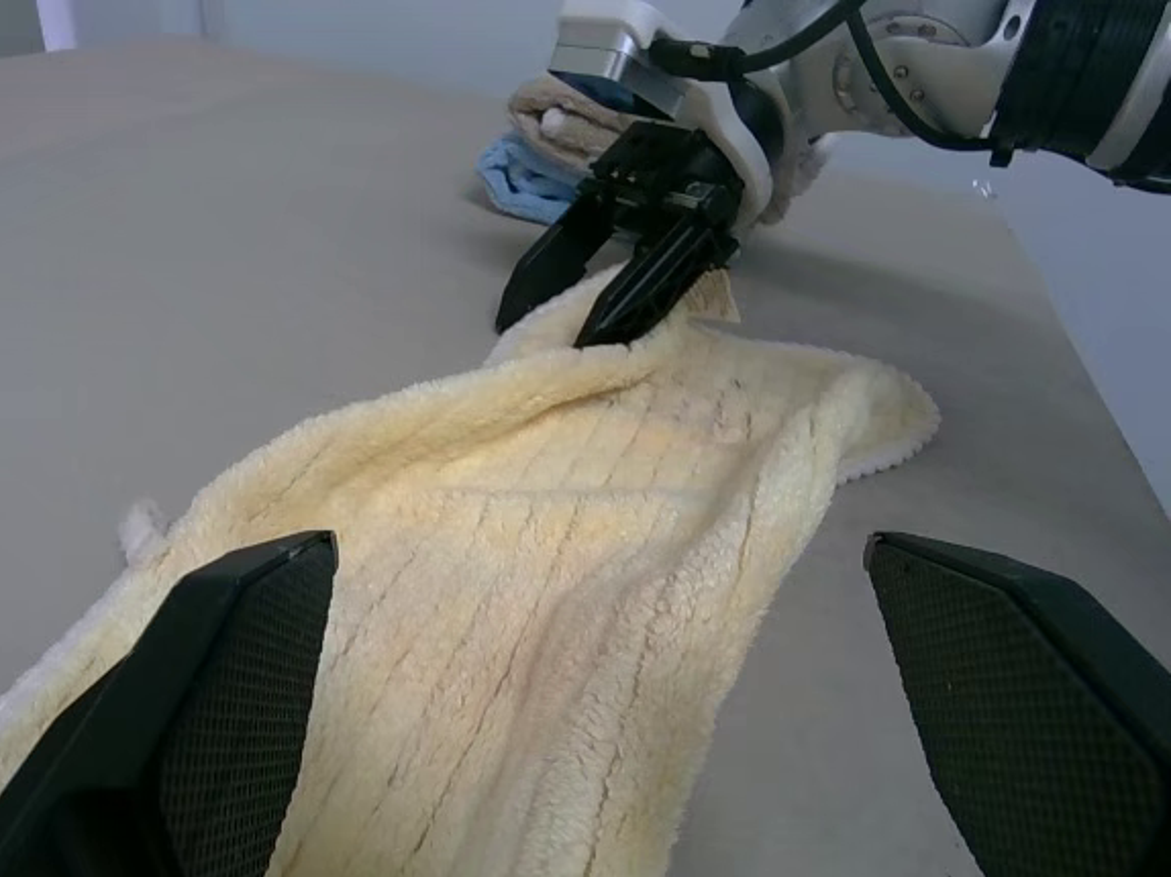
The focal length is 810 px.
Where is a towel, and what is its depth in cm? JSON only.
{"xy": [533, 188], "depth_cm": 42.8}
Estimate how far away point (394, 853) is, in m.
0.14
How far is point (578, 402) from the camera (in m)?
0.28
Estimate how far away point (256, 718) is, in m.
0.07
